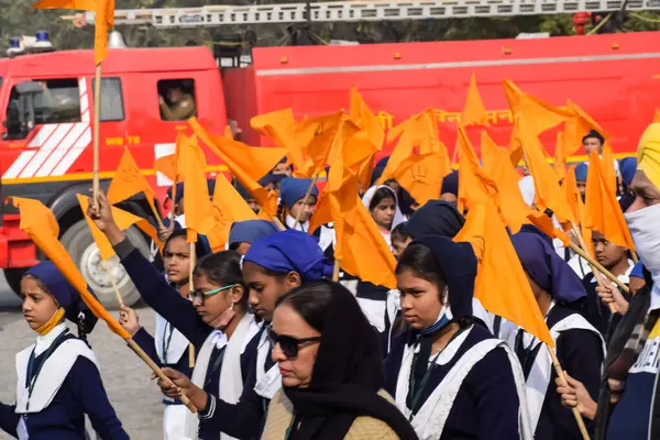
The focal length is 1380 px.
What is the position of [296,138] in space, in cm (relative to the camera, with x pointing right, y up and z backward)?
(-21, 51, -855)

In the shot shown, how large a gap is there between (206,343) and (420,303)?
115 centimetres

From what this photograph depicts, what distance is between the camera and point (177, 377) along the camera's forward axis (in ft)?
12.9

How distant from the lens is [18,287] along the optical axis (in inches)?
560

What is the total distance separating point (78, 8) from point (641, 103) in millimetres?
9646

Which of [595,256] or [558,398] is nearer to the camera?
[558,398]

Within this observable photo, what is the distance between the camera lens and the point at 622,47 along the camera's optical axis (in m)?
14.5

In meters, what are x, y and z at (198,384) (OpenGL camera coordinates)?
(-0.46, -0.57, -4.81)

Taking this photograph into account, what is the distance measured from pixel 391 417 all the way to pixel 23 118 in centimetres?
1095

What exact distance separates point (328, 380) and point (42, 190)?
10.9 m

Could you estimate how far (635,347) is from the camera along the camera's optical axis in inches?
136

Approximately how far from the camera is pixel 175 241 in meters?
6.38

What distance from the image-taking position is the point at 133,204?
13266 millimetres

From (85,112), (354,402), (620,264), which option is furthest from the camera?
(85,112)

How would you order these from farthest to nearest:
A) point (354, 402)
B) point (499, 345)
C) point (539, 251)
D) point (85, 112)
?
point (85, 112) > point (539, 251) > point (499, 345) > point (354, 402)

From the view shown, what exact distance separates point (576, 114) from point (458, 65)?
16.3ft

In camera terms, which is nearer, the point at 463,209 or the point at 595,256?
the point at 595,256

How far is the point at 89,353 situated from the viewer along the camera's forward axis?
17.5 ft

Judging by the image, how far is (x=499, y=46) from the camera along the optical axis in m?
14.4

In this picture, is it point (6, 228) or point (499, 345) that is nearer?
point (499, 345)

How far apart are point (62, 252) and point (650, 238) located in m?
2.18

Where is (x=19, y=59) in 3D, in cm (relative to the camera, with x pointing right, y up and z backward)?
(-309, 159, -1373)

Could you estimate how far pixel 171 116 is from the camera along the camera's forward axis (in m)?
13.9
